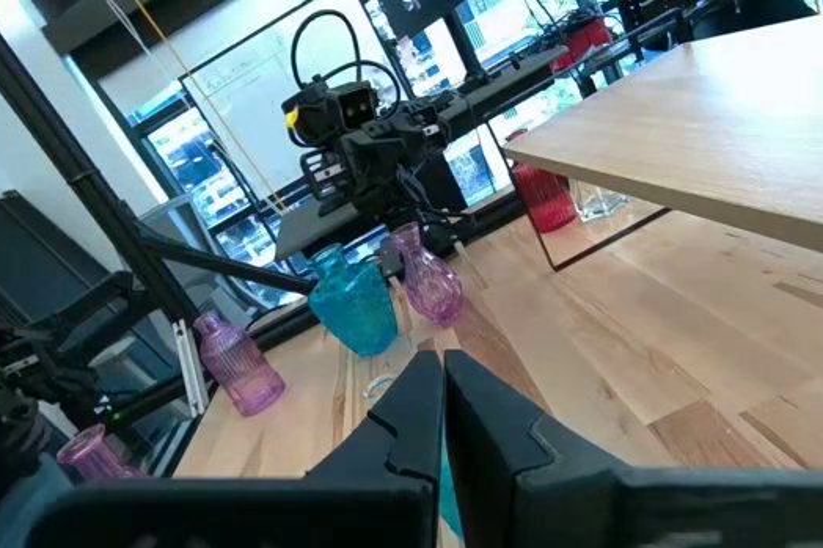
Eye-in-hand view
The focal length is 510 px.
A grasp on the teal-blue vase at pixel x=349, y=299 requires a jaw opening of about 8.4cm.
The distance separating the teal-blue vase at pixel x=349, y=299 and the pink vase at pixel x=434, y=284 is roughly 9.6cm.
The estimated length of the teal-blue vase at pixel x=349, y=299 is 13.0cm.
